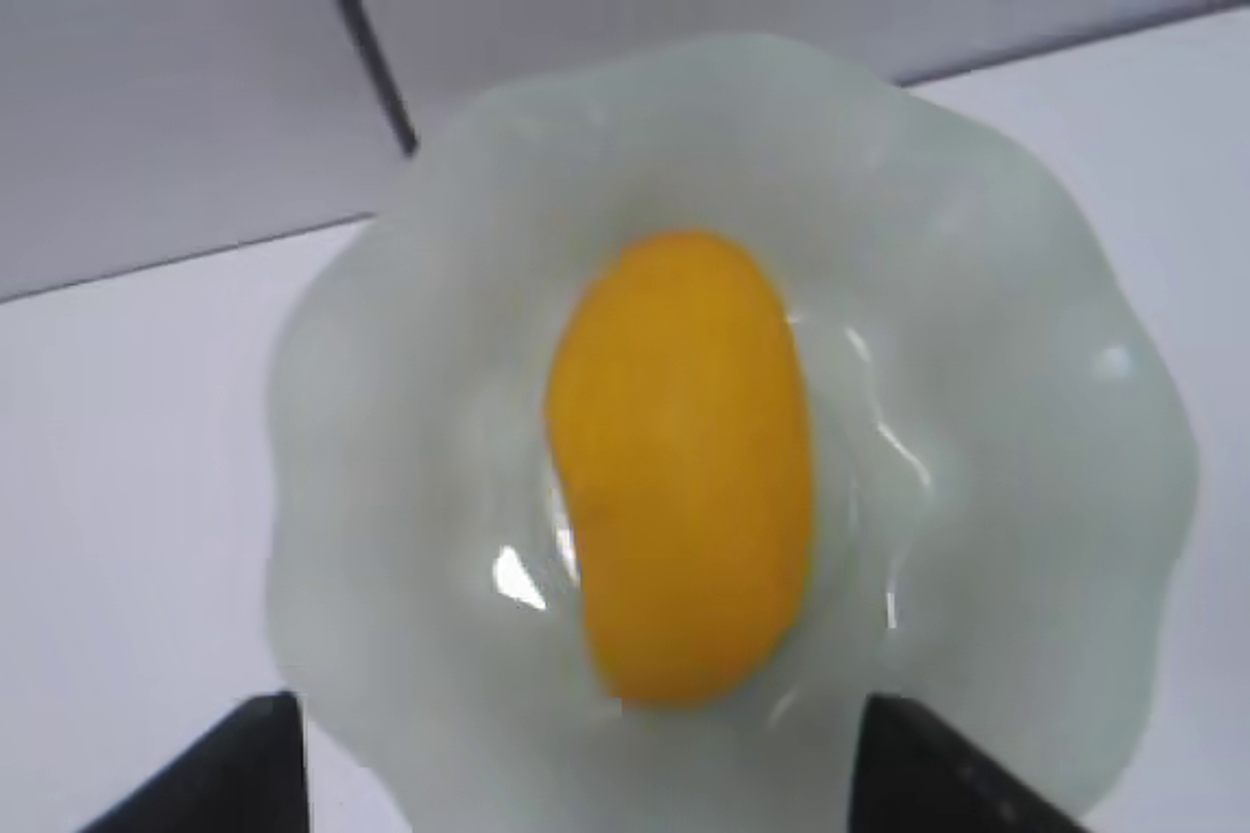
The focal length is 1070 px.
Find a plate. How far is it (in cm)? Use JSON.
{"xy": [991, 395], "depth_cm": 26.9}
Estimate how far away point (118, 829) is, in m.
0.09
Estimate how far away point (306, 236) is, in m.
0.31
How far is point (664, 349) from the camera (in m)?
0.25
